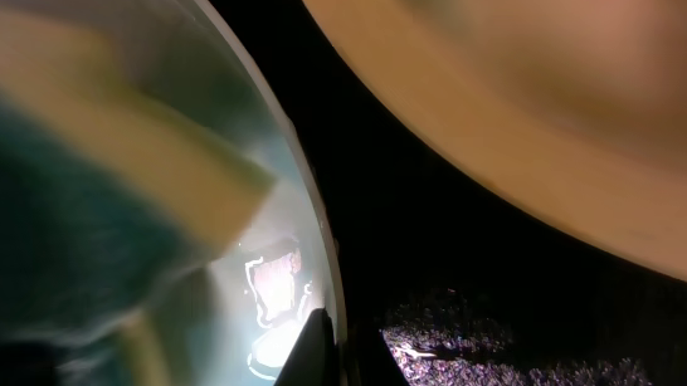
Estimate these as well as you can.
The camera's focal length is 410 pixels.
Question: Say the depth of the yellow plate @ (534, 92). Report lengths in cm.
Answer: It's about 6.9 centimetres away.

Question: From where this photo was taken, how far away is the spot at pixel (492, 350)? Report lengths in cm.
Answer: About 9.1 centimetres.

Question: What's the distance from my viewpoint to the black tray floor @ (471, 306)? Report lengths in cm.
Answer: Somewhere near 9.0 centimetres.

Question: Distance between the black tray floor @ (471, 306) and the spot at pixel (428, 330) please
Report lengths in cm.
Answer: Straight line: 1.2 centimetres.

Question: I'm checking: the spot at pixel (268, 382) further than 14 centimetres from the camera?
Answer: nope

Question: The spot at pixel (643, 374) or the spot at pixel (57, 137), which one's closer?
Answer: The nearer one is the spot at pixel (643, 374).

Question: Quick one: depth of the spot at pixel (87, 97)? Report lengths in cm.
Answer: 10.0 centimetres, roughly.

